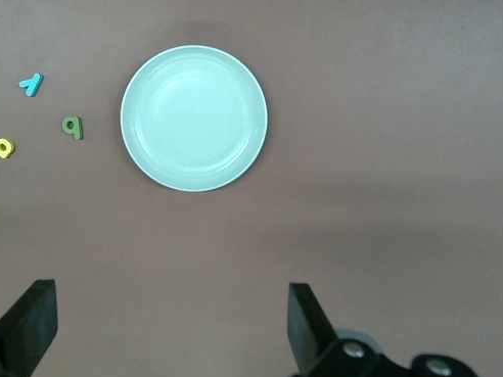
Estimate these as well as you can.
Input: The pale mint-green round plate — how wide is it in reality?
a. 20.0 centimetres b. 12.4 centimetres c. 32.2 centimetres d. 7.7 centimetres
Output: a
